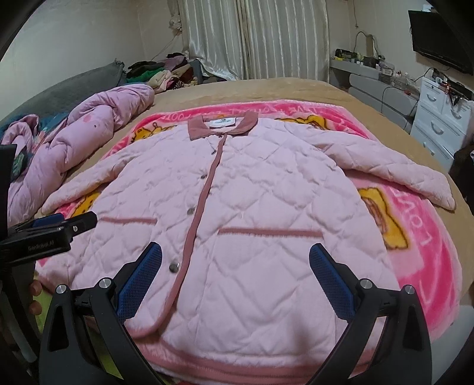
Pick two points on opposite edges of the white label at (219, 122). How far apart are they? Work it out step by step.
Real size ≈ 8.7 cm
Edge pixels: (209, 125), (235, 120)
Apparent size = √((235 − 209)² + (125 − 120)²) = 26 px
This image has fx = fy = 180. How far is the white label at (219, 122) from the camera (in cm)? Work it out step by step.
Distance from the camera = focal length × real size ÷ apparent size = 180 × 8.7 ÷ 26 = 60.2 cm
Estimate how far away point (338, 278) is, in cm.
7.1
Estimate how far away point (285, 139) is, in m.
0.436
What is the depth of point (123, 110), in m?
0.858
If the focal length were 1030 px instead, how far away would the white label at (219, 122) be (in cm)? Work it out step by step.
Distance from the camera = focal length × real size ÷ apparent size = 1030 × 8.7 ÷ 26 = 344.7 cm
